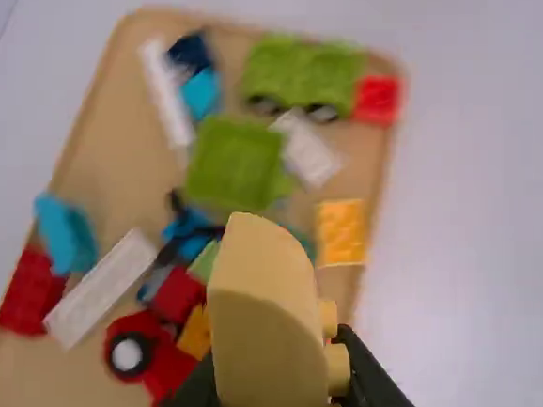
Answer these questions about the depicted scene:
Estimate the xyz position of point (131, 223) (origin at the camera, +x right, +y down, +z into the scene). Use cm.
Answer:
(-11.7, 1.7, 31.0)

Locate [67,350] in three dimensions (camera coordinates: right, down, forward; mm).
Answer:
(-161, 116, 290)

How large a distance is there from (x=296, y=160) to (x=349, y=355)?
0.754 ft

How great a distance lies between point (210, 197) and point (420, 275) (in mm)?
170

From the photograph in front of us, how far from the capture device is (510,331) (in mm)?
262

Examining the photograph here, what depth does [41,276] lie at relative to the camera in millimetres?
288

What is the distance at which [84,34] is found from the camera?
365 mm

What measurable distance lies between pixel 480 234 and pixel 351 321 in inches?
4.84

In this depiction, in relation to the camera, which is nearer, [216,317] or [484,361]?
[216,317]

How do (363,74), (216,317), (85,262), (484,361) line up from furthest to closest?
(363,74) → (85,262) → (484,361) → (216,317)

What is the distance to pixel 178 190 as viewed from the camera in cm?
29.3

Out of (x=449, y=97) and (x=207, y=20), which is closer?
(x=449, y=97)

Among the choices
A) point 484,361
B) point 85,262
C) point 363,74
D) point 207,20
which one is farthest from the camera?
point 207,20

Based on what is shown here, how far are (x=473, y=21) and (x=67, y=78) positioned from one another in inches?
14.95

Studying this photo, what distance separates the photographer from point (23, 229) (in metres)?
0.32

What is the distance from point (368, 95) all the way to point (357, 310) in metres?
0.17

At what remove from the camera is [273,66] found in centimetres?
30.4

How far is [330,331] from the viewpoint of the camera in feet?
0.26

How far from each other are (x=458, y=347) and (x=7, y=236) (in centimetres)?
37.9

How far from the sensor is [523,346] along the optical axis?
0.26 metres

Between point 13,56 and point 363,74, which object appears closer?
point 363,74

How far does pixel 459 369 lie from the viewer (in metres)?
0.26

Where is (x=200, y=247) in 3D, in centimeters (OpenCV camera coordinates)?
(-5.3, 3.3, 27.5)
